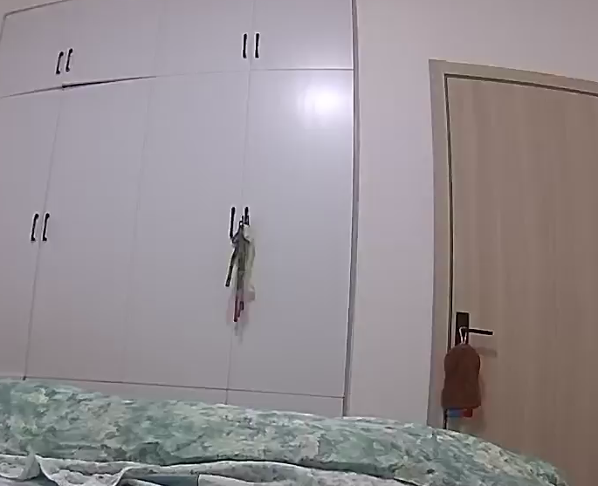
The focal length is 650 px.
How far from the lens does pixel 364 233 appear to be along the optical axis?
2.44 meters

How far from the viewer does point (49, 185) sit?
266.3 cm

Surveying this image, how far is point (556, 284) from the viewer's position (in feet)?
7.61

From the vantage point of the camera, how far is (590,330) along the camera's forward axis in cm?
225.9

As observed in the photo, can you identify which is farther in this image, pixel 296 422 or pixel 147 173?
pixel 147 173

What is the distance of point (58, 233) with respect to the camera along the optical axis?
259.0 cm

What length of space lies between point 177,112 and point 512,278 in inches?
58.17

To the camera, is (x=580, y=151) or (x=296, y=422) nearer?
(x=296, y=422)

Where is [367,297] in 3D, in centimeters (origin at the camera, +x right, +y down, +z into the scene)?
(25.1, 19.5, 237.2)

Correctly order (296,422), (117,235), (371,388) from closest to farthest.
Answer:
(296,422) → (371,388) → (117,235)

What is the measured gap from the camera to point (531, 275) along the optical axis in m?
2.34

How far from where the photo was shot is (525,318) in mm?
2296

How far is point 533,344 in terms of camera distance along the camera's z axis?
2.27 metres

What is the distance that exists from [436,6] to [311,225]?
1.18m

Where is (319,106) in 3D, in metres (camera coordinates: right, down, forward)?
(0.091, -0.558, 2.613)

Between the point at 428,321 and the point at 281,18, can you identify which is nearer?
the point at 428,321

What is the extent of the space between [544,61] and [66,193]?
82.53 inches

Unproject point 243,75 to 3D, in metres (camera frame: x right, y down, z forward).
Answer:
(-0.214, -0.718, 2.693)

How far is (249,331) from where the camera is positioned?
2380 mm

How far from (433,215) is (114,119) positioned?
1372 millimetres

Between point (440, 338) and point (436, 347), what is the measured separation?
3.6cm

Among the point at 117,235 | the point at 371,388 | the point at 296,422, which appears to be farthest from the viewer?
the point at 117,235

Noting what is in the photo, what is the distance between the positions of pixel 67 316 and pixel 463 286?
153.7 centimetres
